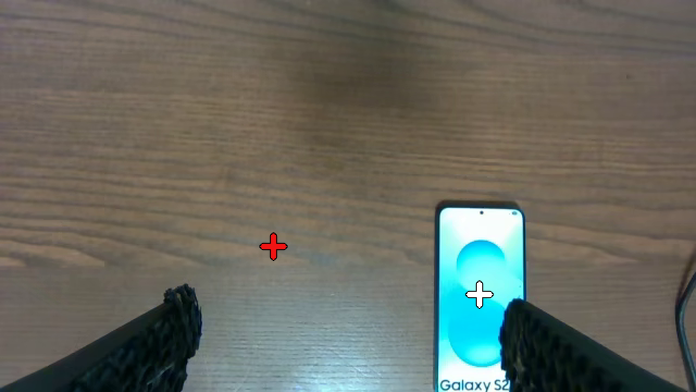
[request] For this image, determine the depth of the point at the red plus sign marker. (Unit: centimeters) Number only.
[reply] 28.7
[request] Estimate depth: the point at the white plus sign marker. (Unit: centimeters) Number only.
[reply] 28.7
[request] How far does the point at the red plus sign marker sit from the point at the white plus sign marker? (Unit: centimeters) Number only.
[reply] 17.2
